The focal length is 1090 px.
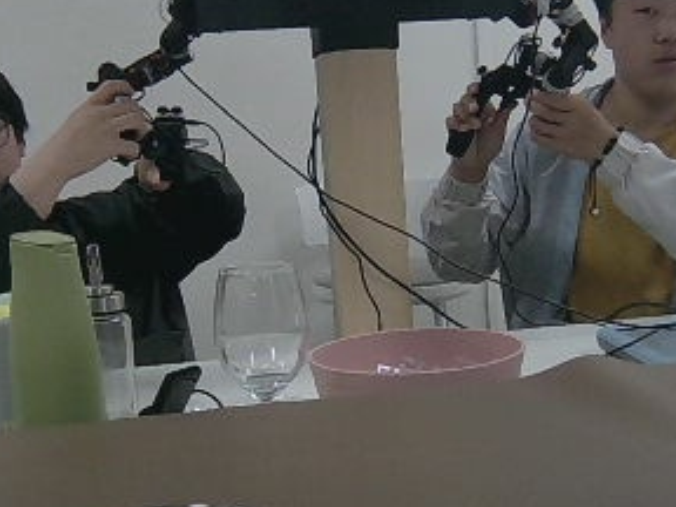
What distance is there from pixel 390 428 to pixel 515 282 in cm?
118.7

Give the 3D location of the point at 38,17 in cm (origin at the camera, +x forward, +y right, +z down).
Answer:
(257.2, -69.3, -54.5)

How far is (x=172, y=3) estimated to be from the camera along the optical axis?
4.594ft

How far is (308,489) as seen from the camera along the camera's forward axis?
1.974 feet

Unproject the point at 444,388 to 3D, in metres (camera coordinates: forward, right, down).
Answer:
(0.808, 0.080, 0.101)

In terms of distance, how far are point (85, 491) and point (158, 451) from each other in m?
0.077

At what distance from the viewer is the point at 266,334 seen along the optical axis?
851 mm

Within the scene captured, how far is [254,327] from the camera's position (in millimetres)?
851

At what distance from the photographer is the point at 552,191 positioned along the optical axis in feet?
5.915

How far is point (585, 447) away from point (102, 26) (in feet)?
7.142

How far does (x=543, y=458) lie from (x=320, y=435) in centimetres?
15.2

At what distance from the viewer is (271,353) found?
856 mm

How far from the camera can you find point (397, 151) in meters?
1.415

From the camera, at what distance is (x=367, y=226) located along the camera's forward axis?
4.603ft

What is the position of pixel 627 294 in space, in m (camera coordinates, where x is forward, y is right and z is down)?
(1.732, 0.461, 0.066)

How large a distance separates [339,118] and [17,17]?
1.437m

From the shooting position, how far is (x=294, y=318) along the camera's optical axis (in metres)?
0.865
